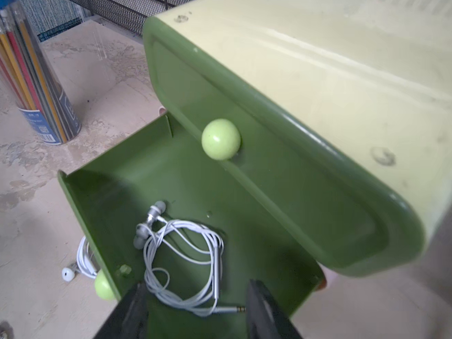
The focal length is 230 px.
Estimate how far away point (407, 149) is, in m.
0.097
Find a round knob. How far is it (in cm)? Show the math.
Location: (220, 137)
Edge pixels: (201, 139), (240, 139)
Apparent size = 240 - 201 = 39 px
Real size ≈ 2.4 cm
Depth = focal length * real size / apparent size = 230 * 2.4 / 39 = 14.2 cm
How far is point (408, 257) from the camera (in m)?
0.092
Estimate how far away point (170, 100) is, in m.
0.191
